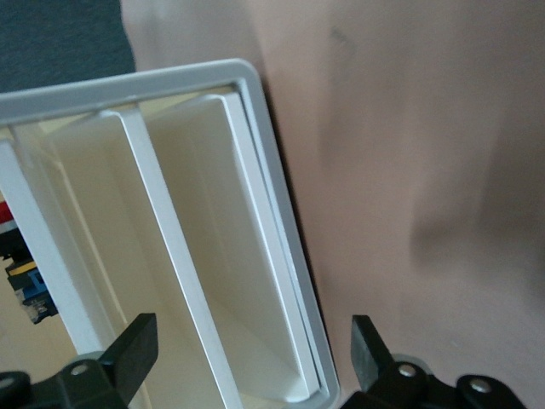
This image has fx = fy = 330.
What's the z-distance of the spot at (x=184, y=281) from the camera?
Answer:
20.2 cm, roughly.
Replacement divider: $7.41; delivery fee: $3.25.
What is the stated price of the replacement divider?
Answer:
The replacement divider is priced at $7.41.
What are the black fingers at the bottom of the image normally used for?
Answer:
Grasping and holding objects
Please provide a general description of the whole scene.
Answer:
A pale object with a grey rim and inner dividers occupies the left side of the view, with a few small colourful pieces visible at the left edge. Two black gripper fingers extend from the bottom of the image. The surface on the right is plain and pinkish-beige, and a dark area is visible in the upper left corner.
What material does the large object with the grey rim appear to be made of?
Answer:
Plastic
